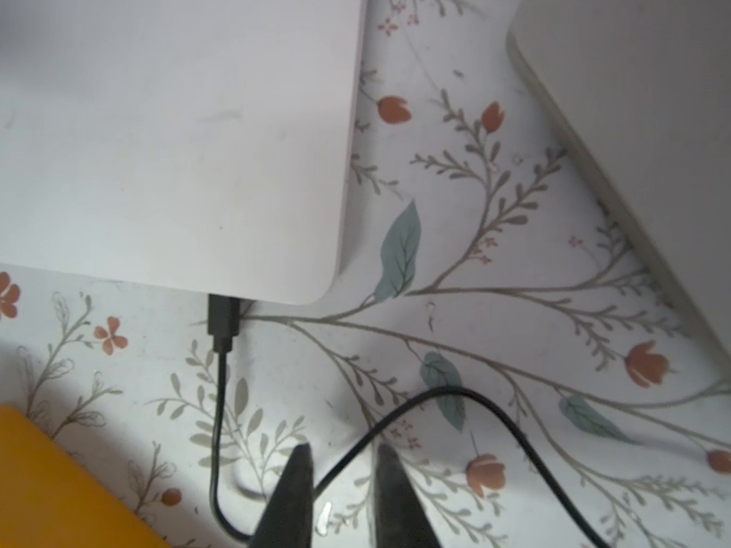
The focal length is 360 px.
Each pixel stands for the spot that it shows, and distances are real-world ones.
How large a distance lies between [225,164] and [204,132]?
1.1cm

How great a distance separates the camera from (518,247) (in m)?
0.105

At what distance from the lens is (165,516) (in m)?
0.121

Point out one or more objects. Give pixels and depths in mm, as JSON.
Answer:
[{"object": "white laptop", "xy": [87, 120], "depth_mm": 99}]

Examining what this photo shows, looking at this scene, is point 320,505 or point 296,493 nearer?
point 296,493

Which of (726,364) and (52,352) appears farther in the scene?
(52,352)

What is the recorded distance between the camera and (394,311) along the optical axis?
0.109 metres

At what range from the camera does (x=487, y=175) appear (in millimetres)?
104

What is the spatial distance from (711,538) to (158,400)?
0.170m

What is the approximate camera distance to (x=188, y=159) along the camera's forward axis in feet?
0.319

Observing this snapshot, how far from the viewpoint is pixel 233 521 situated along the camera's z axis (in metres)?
0.119

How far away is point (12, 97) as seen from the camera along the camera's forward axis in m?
0.100

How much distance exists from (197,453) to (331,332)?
0.202 feet

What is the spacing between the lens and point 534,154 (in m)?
0.103

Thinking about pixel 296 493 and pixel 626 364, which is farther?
pixel 626 364

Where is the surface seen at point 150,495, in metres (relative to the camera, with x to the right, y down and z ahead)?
(-0.076, 0.072, 0.121)

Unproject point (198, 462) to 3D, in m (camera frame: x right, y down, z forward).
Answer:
(-0.057, 0.060, 0.118)

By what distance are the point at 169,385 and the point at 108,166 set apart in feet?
0.223
